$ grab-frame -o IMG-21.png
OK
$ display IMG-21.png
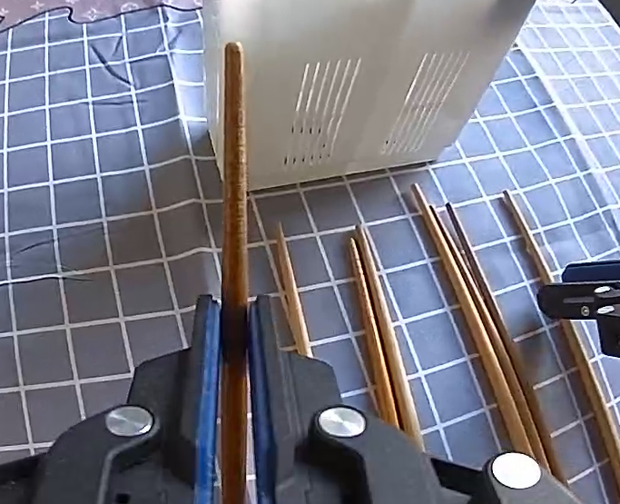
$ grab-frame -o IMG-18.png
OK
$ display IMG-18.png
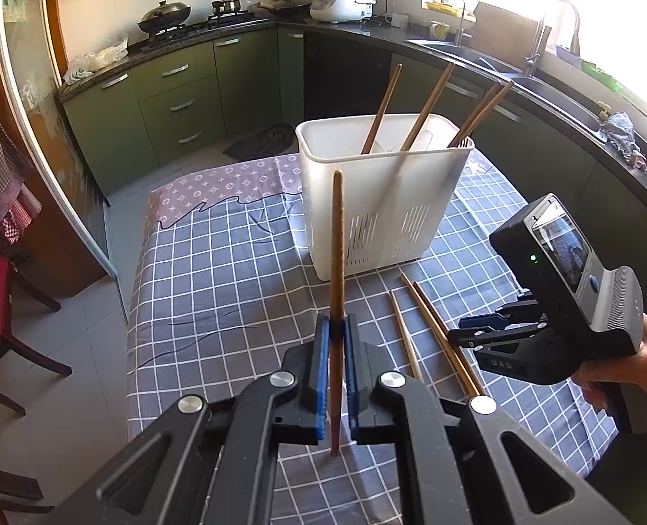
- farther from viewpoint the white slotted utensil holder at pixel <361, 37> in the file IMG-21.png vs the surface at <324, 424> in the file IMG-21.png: white slotted utensil holder at pixel <361, 37> in the file IMG-21.png
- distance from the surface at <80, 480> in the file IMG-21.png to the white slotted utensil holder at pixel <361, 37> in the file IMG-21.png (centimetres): 18.3
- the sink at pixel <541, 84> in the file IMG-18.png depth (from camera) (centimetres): 76.5
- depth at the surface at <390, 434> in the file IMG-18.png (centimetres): 6.8
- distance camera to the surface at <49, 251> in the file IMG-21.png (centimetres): 25.7
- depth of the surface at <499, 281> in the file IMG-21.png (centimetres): 29.3
